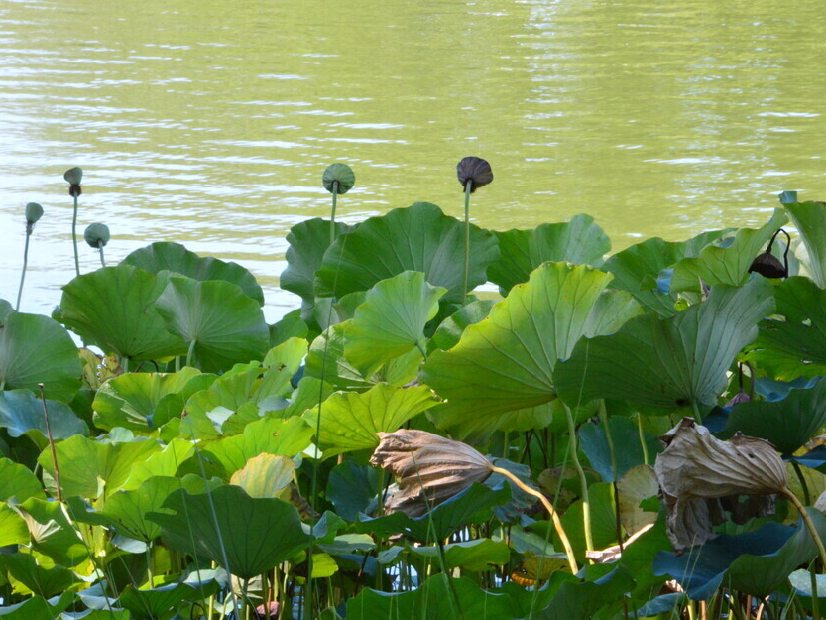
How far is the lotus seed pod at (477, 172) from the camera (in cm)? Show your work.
Opposite edges: (473, 156), (473, 193)
Actual size ≈ 8.9 cm
Size in pixels = 193 - 156 = 37 px
Focal length ≈ 3800 px
Distance from the camera = focal length × actual size / size in pixels = 3800 × 8.9 / 37 = 914.1 cm
